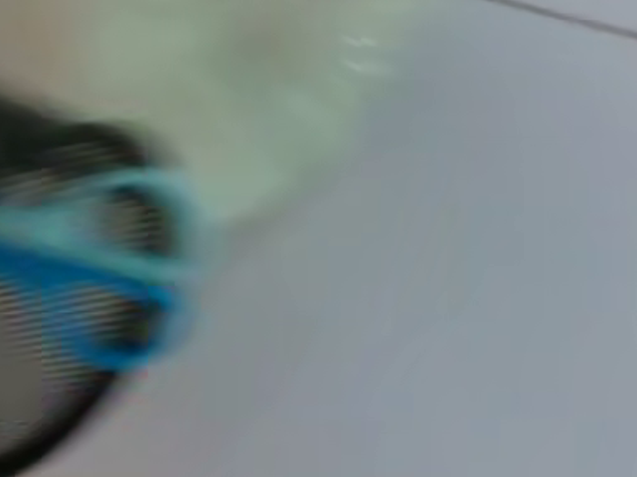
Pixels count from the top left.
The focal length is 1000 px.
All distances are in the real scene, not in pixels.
Question: Tell me how far it is between the spot at (576, 343) and the spot at (335, 118). Spell it out.
Answer: Fourteen centimetres

Question: For the log: distance between the spot at (463, 441) and the spot at (528, 4)? Spell it out.
Answer: Twenty-two centimetres

Question: Quick sanity check: the spot at (335, 118) more than 20 centimetres out from the camera?
Answer: Yes

Question: Is the camera more than 20 centimetres away from the spot at (528, 4)?
Answer: Yes

